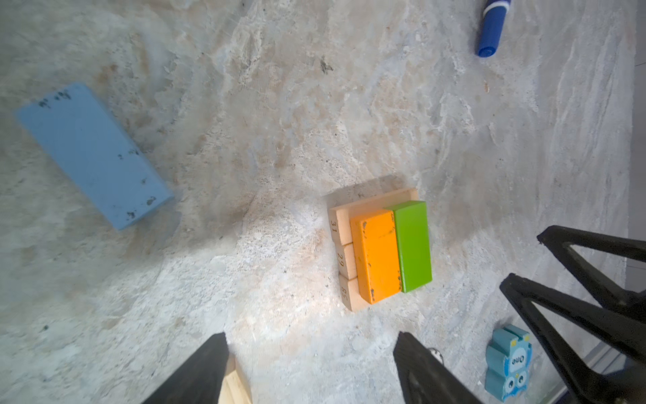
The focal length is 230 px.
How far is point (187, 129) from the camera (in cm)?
13.3
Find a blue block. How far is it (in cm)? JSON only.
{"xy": [68, 121], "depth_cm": 10.3}
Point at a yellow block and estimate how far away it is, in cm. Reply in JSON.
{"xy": [373, 226], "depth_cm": 15.4}
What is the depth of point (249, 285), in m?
0.155
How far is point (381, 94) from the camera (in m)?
0.180
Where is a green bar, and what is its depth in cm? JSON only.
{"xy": [411, 223], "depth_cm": 16.5}
